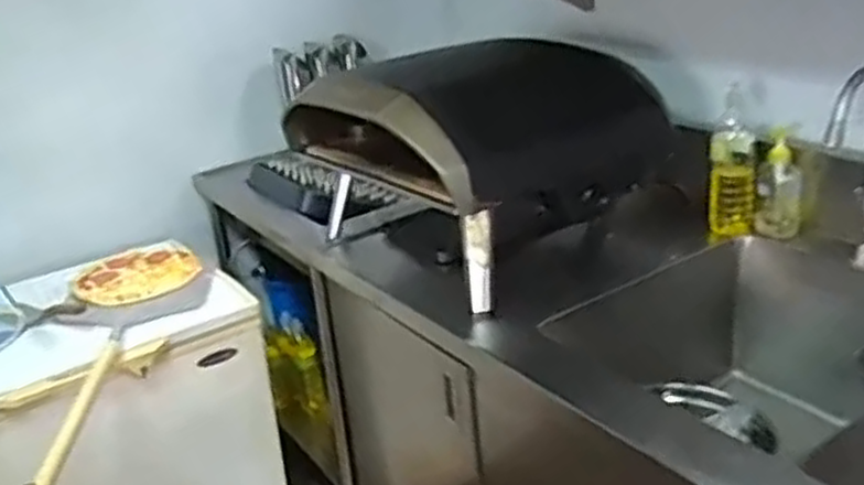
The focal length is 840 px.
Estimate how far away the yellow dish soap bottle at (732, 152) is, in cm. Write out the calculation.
Endpoints: (735, 82), (730, 238)
Real span ≈ 28.9 cm
Span in the image = √((735 - 730)² + (238 - 82)²) = 156 px
Distance = focal length · real span / span in the image = 840 · 28.9 / 156 = 155.6 cm
